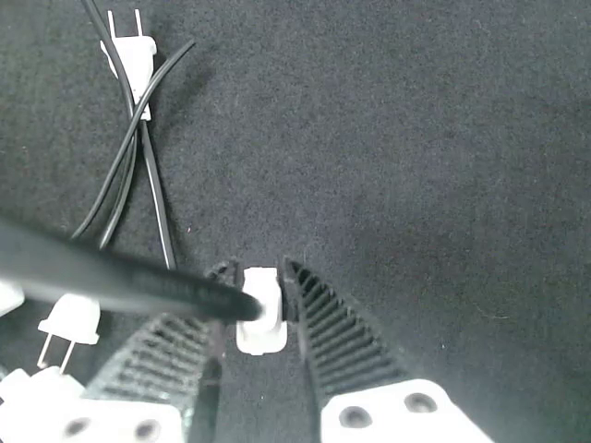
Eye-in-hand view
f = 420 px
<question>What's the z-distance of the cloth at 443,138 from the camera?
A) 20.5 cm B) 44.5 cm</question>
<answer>A</answer>
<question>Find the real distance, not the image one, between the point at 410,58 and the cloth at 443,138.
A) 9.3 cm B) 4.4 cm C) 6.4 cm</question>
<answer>B</answer>
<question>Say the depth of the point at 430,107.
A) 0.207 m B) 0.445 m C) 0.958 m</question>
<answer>A</answer>
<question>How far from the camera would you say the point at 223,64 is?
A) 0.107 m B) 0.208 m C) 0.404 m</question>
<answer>B</answer>
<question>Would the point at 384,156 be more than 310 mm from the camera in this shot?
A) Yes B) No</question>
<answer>B</answer>
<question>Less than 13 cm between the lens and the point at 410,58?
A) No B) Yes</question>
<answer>A</answer>
